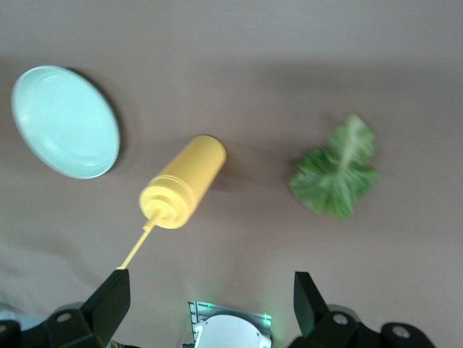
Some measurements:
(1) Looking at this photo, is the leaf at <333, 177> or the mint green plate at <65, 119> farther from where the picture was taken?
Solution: the mint green plate
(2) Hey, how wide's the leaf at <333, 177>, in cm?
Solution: 10.1 centimetres
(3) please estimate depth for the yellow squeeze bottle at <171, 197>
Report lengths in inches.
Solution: 12.4 inches
